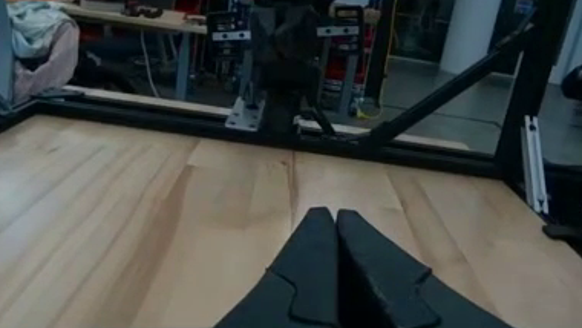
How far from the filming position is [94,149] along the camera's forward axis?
0.649 metres

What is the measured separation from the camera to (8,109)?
2.290 feet

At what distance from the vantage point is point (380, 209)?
1.970 feet

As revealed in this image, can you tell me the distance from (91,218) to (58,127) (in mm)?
276

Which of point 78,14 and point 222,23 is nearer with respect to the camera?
point 222,23

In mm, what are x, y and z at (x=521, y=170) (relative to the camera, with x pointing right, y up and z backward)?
(354, -10, -752)

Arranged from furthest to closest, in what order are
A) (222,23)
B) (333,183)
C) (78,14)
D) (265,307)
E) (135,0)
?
1. (135,0)
2. (78,14)
3. (333,183)
4. (222,23)
5. (265,307)

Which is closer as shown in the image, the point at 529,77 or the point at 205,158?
the point at 205,158

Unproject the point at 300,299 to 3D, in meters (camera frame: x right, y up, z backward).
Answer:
(0.001, -0.018, -0.067)

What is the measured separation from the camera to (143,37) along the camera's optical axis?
2.851 meters

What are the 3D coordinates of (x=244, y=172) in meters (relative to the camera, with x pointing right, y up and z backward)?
(-0.061, -0.011, -0.649)

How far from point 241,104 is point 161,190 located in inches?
11.72

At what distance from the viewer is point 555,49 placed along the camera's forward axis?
0.716 m

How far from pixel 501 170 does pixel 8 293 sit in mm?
683

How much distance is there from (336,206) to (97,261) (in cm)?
27.7

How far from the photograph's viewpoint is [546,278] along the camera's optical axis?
501mm

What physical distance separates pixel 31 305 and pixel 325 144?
1.598 feet

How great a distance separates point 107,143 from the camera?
2.210 feet

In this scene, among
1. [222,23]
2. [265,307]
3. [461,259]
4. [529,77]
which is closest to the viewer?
[265,307]

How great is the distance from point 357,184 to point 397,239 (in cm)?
14.4

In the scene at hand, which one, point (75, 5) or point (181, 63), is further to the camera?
point (181, 63)

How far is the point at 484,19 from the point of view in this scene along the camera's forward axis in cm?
490.2

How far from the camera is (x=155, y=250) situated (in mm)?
449
